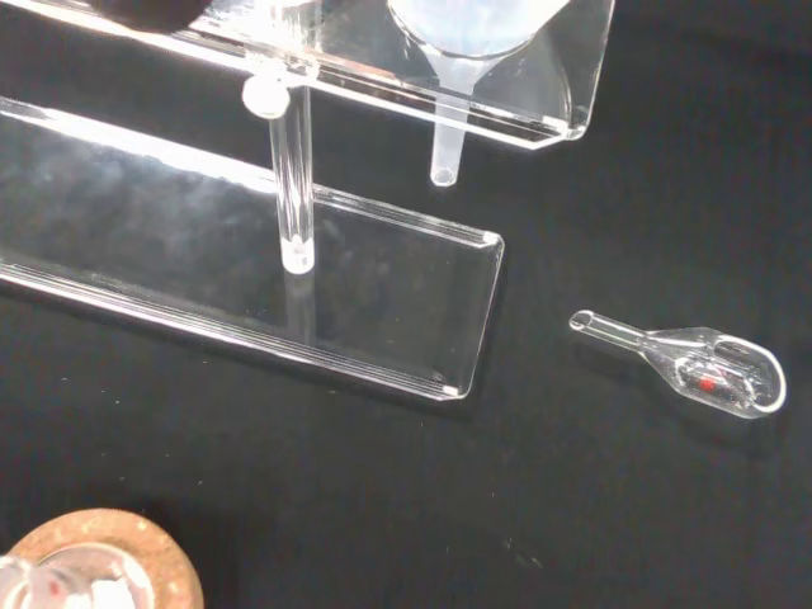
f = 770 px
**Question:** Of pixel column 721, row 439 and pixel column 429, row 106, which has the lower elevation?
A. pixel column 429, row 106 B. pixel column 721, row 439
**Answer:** B

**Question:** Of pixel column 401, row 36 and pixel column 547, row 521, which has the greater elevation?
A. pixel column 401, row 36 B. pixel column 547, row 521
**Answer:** A

